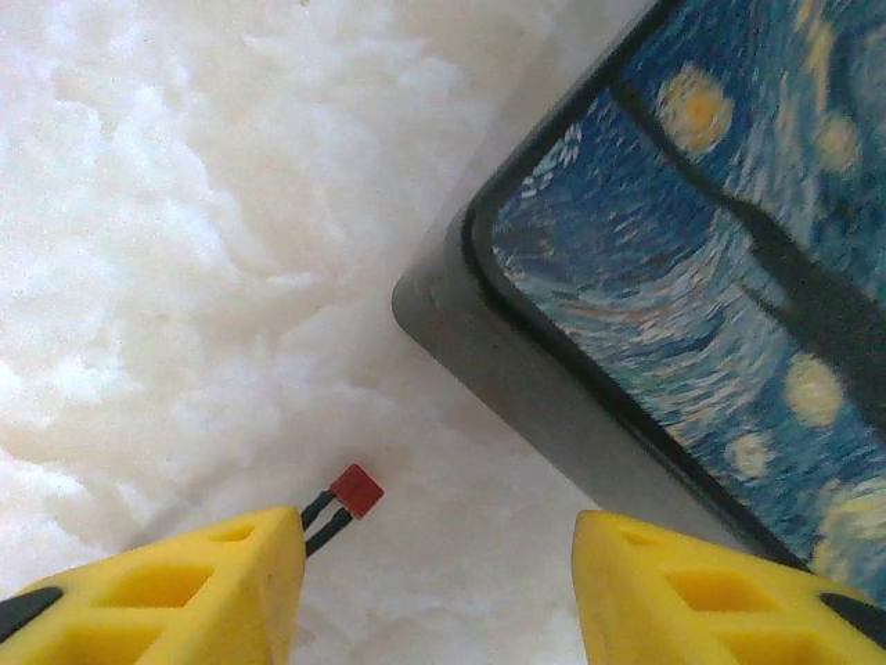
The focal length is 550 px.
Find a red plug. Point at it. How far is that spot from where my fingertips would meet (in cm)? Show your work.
Where the fingertips would meet: pixel (438, 535), depth ≈ 9.4 cm
Red plug: pixel (357, 492), depth ≈ 16.3 cm
Ahead = object depth − fingertip depth = 16.3 − 9.4 = 6.9 cm
Right of the fingertips ≈ -2.4 cm
Down from the fingertips ≈ 1.2 cm
Straight-line distance = √(ahead² + right² + down²) = √(6.9² + (-2.4)² + 1.2²) = 7.4 cm
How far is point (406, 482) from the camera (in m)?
0.18
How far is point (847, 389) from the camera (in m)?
0.12
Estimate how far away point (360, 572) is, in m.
0.17
